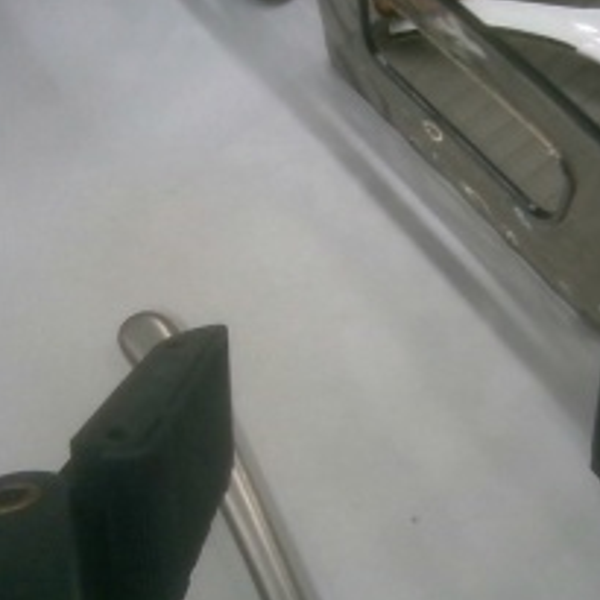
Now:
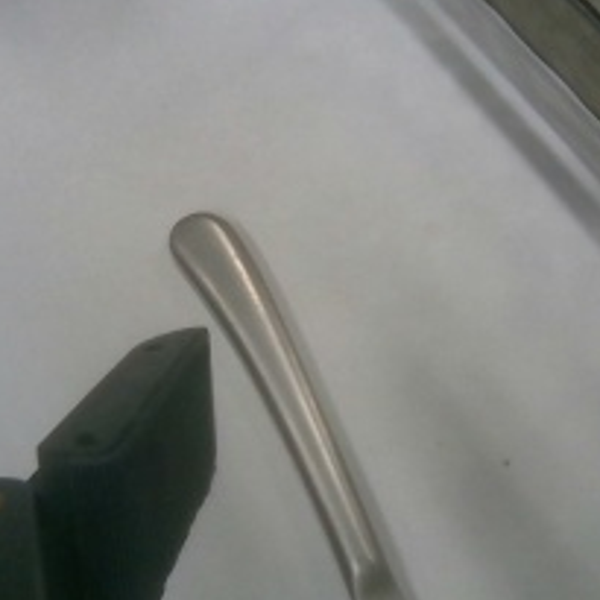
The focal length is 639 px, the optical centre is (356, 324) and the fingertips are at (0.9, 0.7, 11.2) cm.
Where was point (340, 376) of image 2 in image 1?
[269, 448]
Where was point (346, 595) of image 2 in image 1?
out of view
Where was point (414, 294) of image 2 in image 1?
[331, 373]
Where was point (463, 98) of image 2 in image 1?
[370, 202]
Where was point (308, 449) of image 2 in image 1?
[241, 515]
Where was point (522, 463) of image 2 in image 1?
[427, 520]
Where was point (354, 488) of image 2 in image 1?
[281, 549]
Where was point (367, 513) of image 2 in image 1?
[293, 571]
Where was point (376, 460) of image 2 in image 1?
[301, 523]
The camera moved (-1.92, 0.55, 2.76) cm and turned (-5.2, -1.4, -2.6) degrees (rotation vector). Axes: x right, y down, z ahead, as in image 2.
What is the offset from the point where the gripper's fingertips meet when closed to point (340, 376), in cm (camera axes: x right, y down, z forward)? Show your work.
In image 1: (269, 448)
Lens distortion: small
Corrected for the turn = (269, 448) rotated by (5.2, 1.4, 2.6) degrees = (282, 385)
Parallax in x = 282 - 340 = -58 px
Pixels from centre = 282 - 356 = -74 px
Depth = (focal length × move right - pixels from centre × move ahead) / parallax = (639 × (-1.92) - (-74) × 2.76) / (-58) = (-1226.88 - (-204.24)) / (-58) = -1022.64 / (-58) = 17.6 cm
Right of the camera = (x - centre x) × depth / focal length = (340 - 356) × 17.6 / 639 = -0.4 cm
Down from the camera = (y - centre y) × depth / focal length = (376 - 324) × 17.6 / 639 = 1.4 cm
From the fingertips = (right, down, depth) - fingertips = (-0.4, 1.4, 17.6) - (0.9, 0.7, 11.2) = (-1.3, 0.7, 6.4) cm
Between the fingers? no
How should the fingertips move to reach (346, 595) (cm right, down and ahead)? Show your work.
In image 1: out of view, so can't triangulate
Depth ≈ 16.0 cm
Right of the camera = (x - centre x) × depth / focal length = (346 - 356) × 16.0 / 639 = -0.3 cm
Down from the camera = (y - centre y) × depth / focal length = (595 - 324) × 16.0 / 639 = 6.8 cm
From the fingertips = (right, down, depth) - fingertips = (-0.3, 6.8, 16.0) - (0.9, 0.7, 11.2) = (-1.2, 6.1, 4.8) cm
Between the fingers? no
